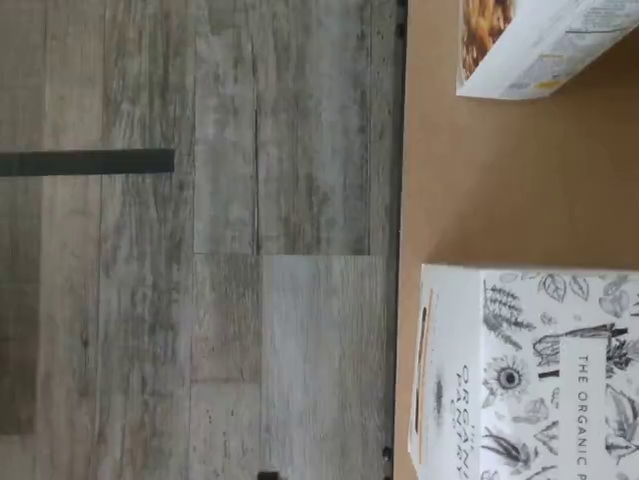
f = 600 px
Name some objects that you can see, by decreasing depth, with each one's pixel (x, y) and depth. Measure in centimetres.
white food box: [508, 49]; 28.9 cm
white floral box: [523, 374]; 19.7 cm

